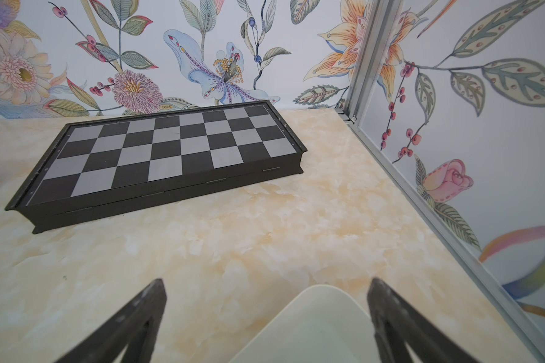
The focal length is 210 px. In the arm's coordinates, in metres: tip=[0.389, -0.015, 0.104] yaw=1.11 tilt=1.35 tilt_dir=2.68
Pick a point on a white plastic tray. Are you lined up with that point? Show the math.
White plastic tray: at (321, 332)
Where the gripper would land, going straight down: (264, 352)
Offset right in the picture ≈ 0.044 m
Offset up in the picture ≈ 0.013 m
Picture right, in the arm's axes = (cos(yaw), sin(yaw)) = (cos(1.11), sin(1.11)) = (0.445, 0.896)
Picture up, in the arm's axes = (-sin(yaw), cos(yaw)) = (-0.896, 0.445)
Move = offset right × picture right + offset up × picture up = 0.044 × (0.445, 0.896) + 0.013 × (-0.896, 0.445) = (0.008, 0.045) m
New position = tip + move = (0.389, -0.015) + (0.008, 0.045) = (0.397, 0.030) m
Length of the move = √(0.008² + 0.045²) = 0.046 m
Lined up (within 0.02 m)? 0.046 ≥ 0.02, so no
